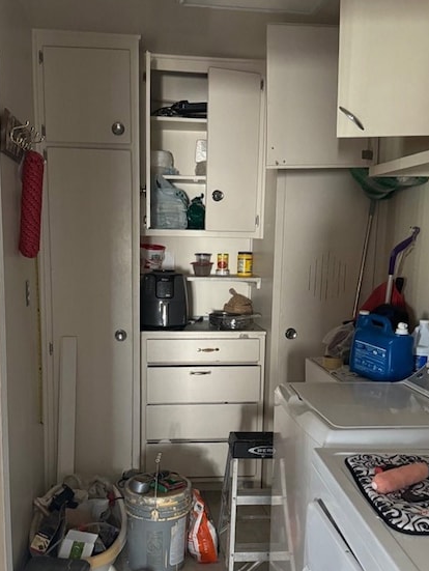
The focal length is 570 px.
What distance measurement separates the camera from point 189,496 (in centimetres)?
226

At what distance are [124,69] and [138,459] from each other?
1868mm

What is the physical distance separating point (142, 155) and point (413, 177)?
1.29 m

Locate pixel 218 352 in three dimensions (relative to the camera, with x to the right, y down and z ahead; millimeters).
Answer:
(17, 344, 2893)

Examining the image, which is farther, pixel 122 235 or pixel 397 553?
pixel 122 235

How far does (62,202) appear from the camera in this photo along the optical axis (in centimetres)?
270

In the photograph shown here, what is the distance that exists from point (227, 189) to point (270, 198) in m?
0.26

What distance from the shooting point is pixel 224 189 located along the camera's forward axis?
2.94 metres

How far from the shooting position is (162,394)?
9.34 ft

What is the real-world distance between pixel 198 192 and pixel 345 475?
2312 millimetres

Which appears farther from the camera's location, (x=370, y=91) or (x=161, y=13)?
(x=161, y=13)

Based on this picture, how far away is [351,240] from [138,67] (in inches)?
50.4

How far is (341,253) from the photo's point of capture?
2.76 metres

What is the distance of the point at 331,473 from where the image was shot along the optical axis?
1225 millimetres

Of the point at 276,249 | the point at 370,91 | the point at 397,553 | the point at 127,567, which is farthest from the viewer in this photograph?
the point at 276,249

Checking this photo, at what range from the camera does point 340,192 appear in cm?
274

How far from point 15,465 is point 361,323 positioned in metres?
1.38

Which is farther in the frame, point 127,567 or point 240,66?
point 240,66

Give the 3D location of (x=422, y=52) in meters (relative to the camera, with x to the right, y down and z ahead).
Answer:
(0.57, -0.64, 1.67)

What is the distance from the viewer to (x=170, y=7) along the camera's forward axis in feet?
7.75

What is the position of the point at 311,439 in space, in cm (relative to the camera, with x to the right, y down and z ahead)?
(25, 40, 145)

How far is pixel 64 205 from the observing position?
2700mm

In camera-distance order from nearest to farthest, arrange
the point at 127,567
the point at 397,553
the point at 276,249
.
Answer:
the point at 397,553
the point at 127,567
the point at 276,249
